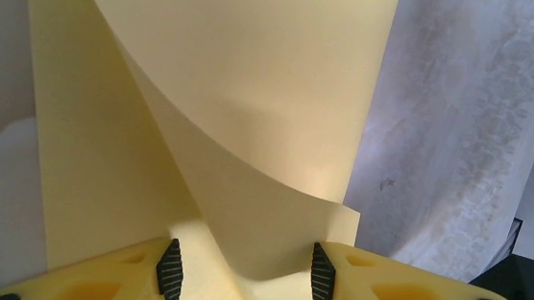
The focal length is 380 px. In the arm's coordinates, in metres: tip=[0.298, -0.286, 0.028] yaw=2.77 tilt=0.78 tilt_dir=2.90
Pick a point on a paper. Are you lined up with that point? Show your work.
Paper: at (250, 32)
Going straight down, the gripper lands at: (218, 238)
Gap right in the picture ≈ 0.012 m
Gap up in the picture ≈ 0.053 m
Picture right, in the arm's axes = (cos(yaw), sin(yaw)) = (cos(2.77), sin(2.77)) = (-0.932, 0.363)
Picture up, in the arm's axes = (-sin(yaw), cos(yaw)) = (-0.363, -0.932)
Move = gap right · picture right + gap up · picture up = 0.012 · (-0.932, 0.363) + 0.053 · (-0.363, -0.932) = (-0.030, -0.045) m
New position = tip + move = (0.298, -0.286) + (-0.030, -0.045) = (0.268, -0.331) m
Distance to move = √((-0.030)² + (-0.045)²) = 0.054 m
Lined up (within 0.02 m)? 0.054 ≥ 0.02, so no
